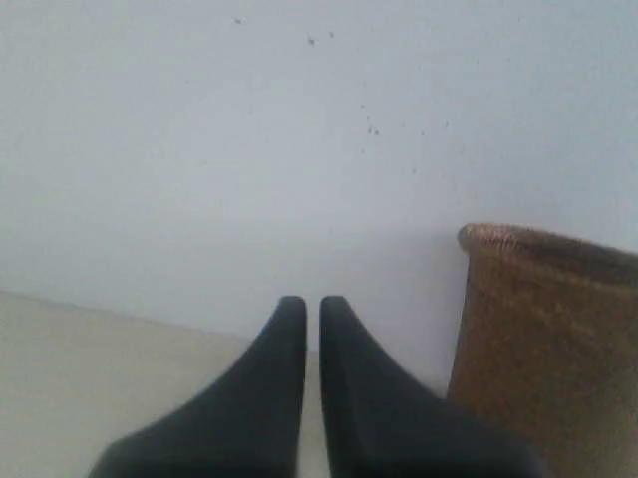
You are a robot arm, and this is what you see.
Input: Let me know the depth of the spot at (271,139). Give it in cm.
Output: It's about 63.8 centimetres away.
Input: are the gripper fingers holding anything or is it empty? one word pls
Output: Empty
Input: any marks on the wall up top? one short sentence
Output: There are a few small dark specks on the pale wall.
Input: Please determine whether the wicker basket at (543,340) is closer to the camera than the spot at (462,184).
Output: yep
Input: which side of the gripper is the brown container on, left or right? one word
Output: Right
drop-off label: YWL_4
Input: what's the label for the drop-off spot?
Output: It's YWL_4
